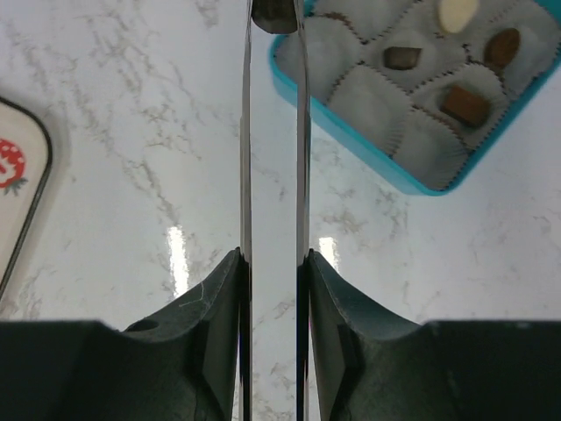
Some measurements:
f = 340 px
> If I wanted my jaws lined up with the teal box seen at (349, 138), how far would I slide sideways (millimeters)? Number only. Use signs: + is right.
60
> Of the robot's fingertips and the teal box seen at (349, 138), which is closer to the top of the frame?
the teal box seen at (349, 138)
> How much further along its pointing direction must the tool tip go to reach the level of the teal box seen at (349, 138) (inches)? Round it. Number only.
6
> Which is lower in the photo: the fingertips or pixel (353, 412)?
pixel (353, 412)
